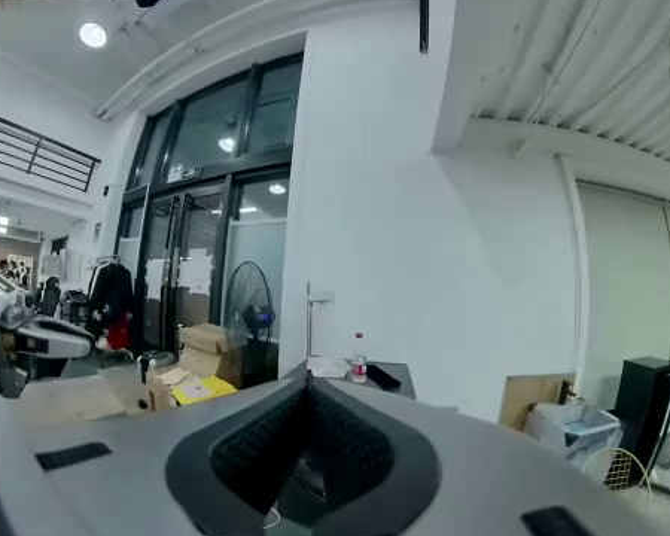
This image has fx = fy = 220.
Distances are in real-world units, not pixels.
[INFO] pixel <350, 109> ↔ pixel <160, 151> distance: 10.7 feet.
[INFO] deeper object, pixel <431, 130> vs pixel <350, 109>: Pixel <350, 109>.
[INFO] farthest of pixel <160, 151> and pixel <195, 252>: Pixel <160, 151>.
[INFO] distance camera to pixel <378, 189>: 5.4 feet.
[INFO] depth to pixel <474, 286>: 4.6 feet.
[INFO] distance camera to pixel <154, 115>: 10.7 feet.
